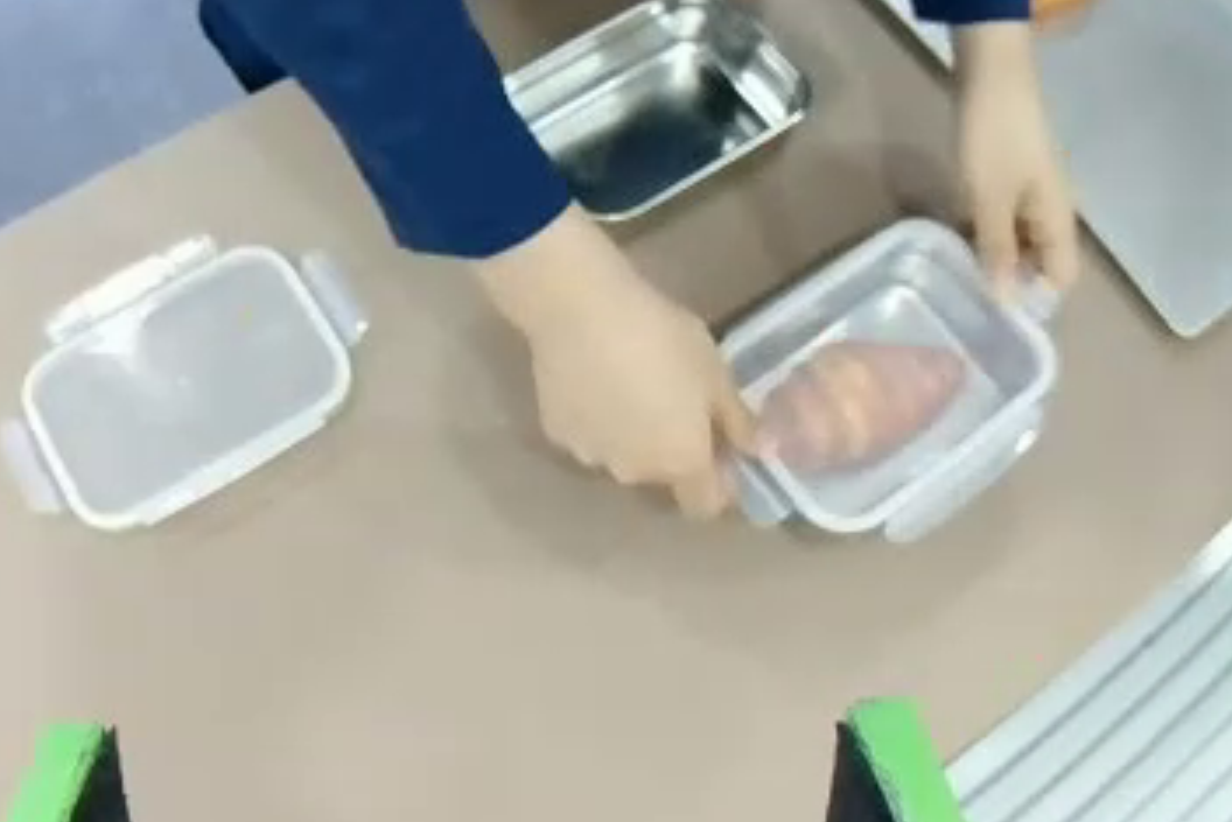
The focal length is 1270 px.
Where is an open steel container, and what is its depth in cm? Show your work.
Position in the image: (659, 99)
Edges: (617, 18), (708, 176)
Apparent size = √((708 − 617)² + (176 − 18)²) = 182 px
True size ≈ 11.9 cm
Depth = focal length × true size / apparent size = 1270 × 11.9 / 182 = 83.0 cm
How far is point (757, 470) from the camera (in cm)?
68.9
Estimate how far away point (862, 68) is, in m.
0.848
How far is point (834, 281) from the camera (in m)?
0.716
